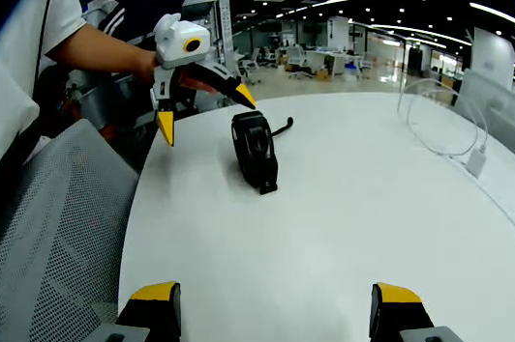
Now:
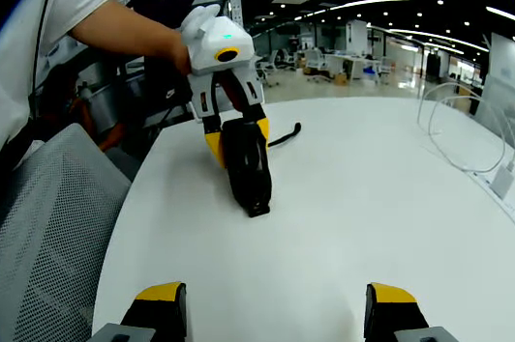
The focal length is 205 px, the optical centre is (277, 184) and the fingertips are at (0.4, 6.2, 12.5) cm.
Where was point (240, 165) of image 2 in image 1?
[253, 151]
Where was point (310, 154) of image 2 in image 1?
[300, 147]
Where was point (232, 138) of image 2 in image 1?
[242, 128]
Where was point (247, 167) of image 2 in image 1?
[258, 153]
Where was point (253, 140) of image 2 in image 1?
[262, 130]
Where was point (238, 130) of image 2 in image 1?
[248, 122]
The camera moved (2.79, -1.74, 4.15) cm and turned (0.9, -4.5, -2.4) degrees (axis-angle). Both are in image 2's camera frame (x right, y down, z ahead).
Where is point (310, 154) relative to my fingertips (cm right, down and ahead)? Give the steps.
Match in image 1: (300, 147)
Lens distortion: small
Without the rotation = (300, 147) rotated by (-0.9, 4.5, 2.4) degrees = (318, 151)
Disparity in x = 318 − 310 = 8 px, too small to triangulate
Estimated depth ≈ 31.3 cm
Right of the camera = (x − centre x) × depth / focal length = (310 − 277) × 31.3 / 205 = 5.0 cm
Down from the camera = (y − centre y) × depth / focal length = (154 − 184) × 31.3 / 205 = -4.6 cm
From the fingertips = (right, down, depth) − fingertips = (5.0, -4.6, 31.3) − (0.4, 6.2, 12.5) = (4.6, -10.8, 18.8) cm
Between the fingers? no
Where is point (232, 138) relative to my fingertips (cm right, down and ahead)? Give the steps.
Match in image 1: (242, 128)
Lens distortion: small
Without the rotation = (242, 128) rotated by (-0.9, 4.5, 2.4) degrees = (261, 131)
Disparity in x = 261 − 232 = 29 px
Pixels from centre = 261 − 277 = -16 px
Depth = (focal length × move right − pixels from centre × move ahead) / disparity = (205 × 2.79 − (-16) × 4.15) / 29 = (571.95 − (-66.4)) / 29 = 638.35 / 29 = 22.0 cm
Right of the camera = (x − centre x) × depth / focal length = (232 − 277) × 22.0 / 205 = -4.8 cm
Down from the camera = (y − centre y) × depth / focal length = (138 − 184) × 22.0 / 205 = -4.9 cm
From the fingertips = (right, down, depth) − fingertips = (-4.8, -4.9, 22.0) − (0.4, 6.2, 12.5) = (-5.2, -11.1, 9.5) cm
Between the fingers? no
